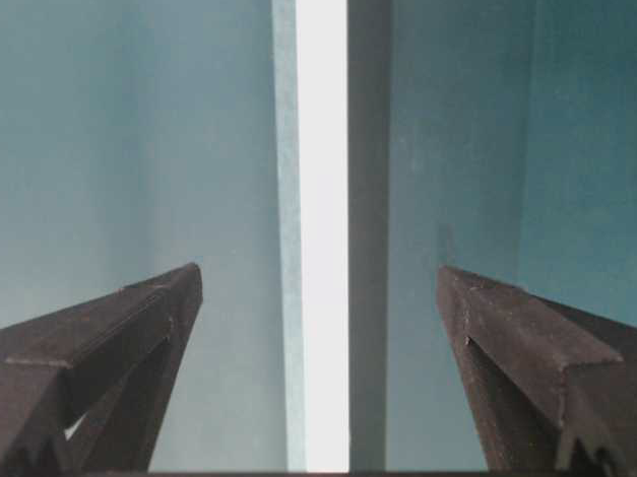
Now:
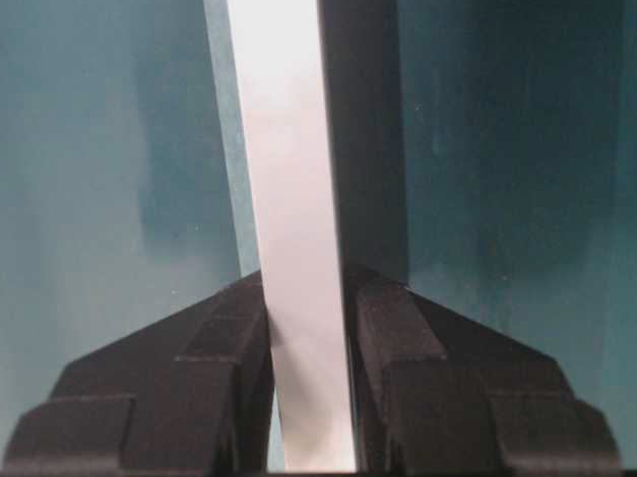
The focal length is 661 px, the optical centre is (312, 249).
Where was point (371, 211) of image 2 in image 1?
[369, 206]
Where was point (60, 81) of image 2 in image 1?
[177, 108]
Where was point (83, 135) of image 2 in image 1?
[187, 144]
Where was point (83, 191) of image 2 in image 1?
[182, 180]
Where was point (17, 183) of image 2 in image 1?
[139, 171]
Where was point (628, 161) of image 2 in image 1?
[533, 185]
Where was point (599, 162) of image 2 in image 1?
[515, 185]
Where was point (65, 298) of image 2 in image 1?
[159, 252]
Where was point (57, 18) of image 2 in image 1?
[181, 69]
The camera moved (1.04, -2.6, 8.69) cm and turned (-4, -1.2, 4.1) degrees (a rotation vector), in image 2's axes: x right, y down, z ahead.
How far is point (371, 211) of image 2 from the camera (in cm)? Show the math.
Same point in image 1: (369, 206)
Lens distortion: small
With the camera's turn undone = (369, 206) rotated by (4, 1.2, -4.1) degrees = (379, 155)
Shift in y = 155 − 211 = -56 px
Pixels from centre = 155 − 249 = -94 px
Depth = (focal length × move down − pixels from centre × move ahead) / shift = (661 × (-2.6) − (-94) × 8.69) / (-56) = (-1718.6 − (-816.86)) / (-56) = -901.74 / (-56) = 16.1 cm
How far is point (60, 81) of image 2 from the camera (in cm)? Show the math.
Same point in image 1: (177, 108)
Lens distortion: small
With the camera's turn undone = (177, 108) rotated by (4, 1.2, -4.1) degrees = (178, 69)
Shift in x = 178 − 60 = 118 px
Pixels from centre = 178 − 312 = -134 px
Depth = (focal length × move right − pixels from centre × move ahead) / shift = (661 × 1.04 − (-134) × 8.69) / 118 = (687.44 − (-1164.46)) / 118 = 1851.9 / 118 = 15.7 cm
